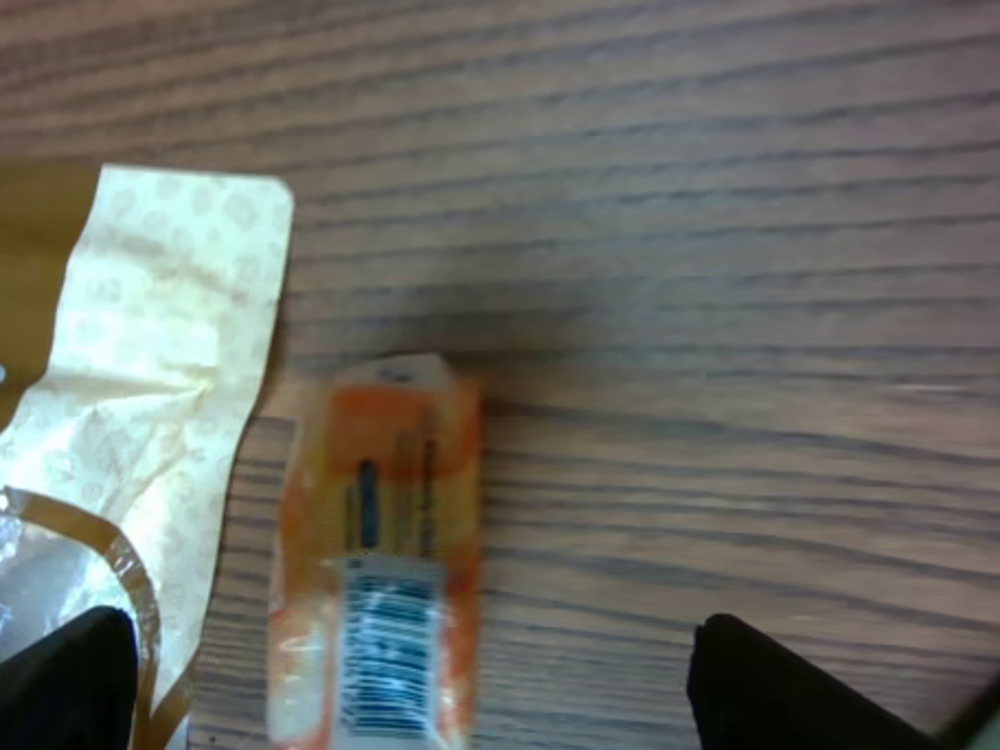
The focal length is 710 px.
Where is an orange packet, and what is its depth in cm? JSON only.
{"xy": [373, 591], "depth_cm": 10.3}
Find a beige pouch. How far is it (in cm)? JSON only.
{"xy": [53, 292], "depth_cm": 14.6}
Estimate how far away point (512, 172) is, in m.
0.146
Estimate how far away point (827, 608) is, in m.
0.142
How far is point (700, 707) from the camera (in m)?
0.092
